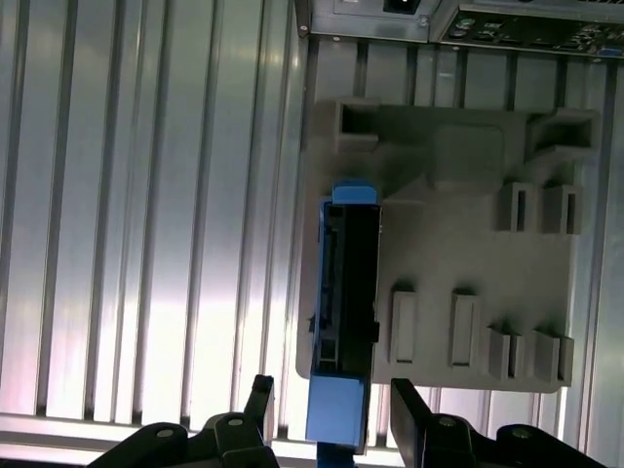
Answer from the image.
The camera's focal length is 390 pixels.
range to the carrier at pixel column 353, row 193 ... 144 mm.
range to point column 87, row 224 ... 311 mm.
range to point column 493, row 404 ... 307 mm.
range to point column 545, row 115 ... 275 mm.
